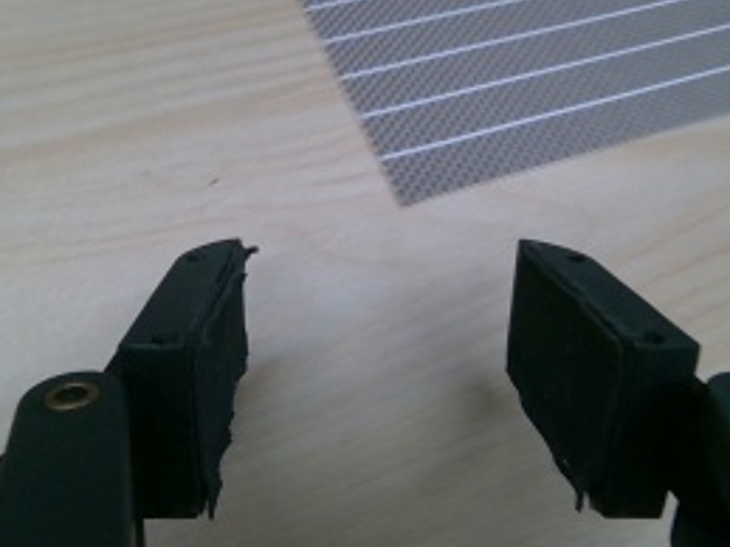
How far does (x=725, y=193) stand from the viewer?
0.455ft

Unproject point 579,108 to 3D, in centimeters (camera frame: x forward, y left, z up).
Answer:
(14.7, -5.0, 3.9)

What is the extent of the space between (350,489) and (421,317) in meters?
0.04

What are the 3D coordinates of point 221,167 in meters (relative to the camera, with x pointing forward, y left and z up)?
(0.131, 0.031, 0.023)

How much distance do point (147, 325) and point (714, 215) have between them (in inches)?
4.76

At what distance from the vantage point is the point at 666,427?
2.88 inches

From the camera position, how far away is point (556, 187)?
5.34 inches

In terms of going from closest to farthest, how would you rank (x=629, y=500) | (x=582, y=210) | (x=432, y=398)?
(x=629, y=500), (x=432, y=398), (x=582, y=210)

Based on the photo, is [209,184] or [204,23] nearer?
[209,184]

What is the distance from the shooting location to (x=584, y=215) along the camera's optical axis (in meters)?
0.13

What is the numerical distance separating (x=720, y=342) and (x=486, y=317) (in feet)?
0.15

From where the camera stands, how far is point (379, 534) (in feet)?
0.33

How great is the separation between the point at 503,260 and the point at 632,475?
0.06 m

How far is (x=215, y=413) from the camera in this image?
0.08 meters

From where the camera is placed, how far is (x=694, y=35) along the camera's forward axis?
0.531 feet

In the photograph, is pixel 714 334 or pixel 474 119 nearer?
pixel 714 334

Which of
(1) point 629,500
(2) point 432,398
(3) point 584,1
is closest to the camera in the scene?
(1) point 629,500

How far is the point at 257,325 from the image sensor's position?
0.12 metres

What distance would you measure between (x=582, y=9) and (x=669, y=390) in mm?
126

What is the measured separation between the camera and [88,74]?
0.14 m

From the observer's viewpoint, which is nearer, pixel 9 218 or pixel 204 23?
pixel 9 218

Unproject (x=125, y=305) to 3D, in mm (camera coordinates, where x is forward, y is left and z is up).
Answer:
(115, 46, -6)

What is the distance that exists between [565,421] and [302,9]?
12.2 centimetres
